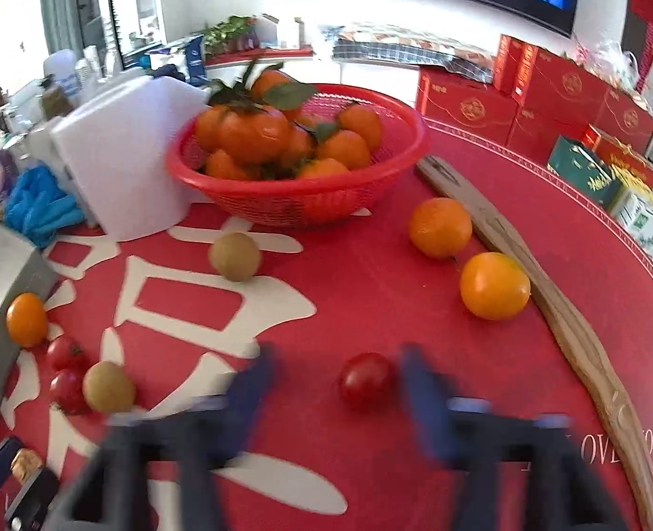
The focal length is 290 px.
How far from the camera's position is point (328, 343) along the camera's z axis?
13.0cm

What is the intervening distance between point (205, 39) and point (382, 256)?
5.952 ft

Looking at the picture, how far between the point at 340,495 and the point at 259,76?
22.7 cm

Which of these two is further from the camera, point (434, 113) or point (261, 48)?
point (261, 48)

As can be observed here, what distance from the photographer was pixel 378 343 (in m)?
0.13

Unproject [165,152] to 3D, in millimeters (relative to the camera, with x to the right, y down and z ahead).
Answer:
(-103, -72, 155)

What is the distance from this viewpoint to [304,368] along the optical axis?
12.3 centimetres

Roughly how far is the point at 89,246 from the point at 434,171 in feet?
0.92

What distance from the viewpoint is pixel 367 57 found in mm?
1093

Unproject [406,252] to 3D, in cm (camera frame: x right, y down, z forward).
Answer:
(4.6, -0.8, 16.4)

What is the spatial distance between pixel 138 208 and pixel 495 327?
0.23 m

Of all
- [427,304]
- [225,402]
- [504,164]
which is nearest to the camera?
[225,402]

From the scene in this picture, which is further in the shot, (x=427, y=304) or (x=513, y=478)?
(x=427, y=304)

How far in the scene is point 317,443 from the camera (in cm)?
10.1

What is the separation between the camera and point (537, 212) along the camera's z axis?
192 millimetres

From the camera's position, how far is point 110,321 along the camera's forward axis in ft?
0.45

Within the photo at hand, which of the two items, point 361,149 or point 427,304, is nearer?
point 427,304

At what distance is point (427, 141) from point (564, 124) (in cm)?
129.2

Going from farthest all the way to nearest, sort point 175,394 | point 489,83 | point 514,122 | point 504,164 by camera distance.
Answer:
point 489,83 > point 514,122 > point 504,164 > point 175,394

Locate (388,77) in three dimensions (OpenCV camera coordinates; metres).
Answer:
(0.276, -0.875, 1.130)

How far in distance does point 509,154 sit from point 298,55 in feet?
4.58

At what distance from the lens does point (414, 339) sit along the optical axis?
0.13 metres

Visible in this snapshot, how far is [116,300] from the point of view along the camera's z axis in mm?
146
